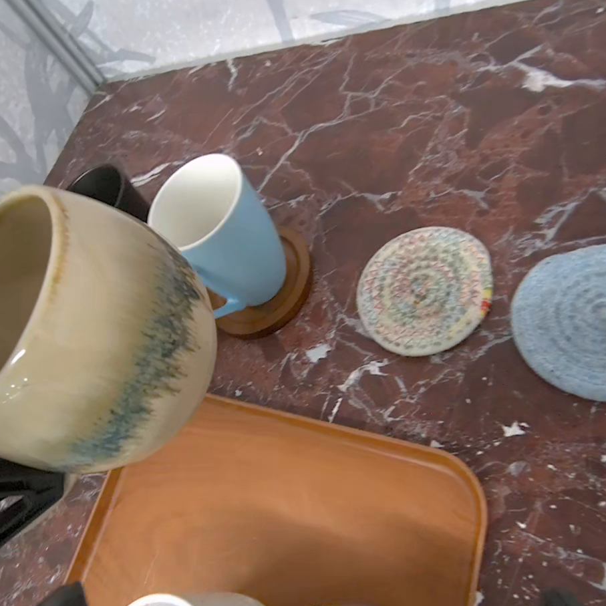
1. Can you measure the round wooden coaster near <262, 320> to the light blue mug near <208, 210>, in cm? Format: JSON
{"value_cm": 10}
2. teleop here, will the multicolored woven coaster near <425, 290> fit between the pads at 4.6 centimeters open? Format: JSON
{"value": false}
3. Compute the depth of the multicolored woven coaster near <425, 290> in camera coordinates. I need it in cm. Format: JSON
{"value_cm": 35}
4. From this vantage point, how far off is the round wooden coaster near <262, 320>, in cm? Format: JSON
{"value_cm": 40}
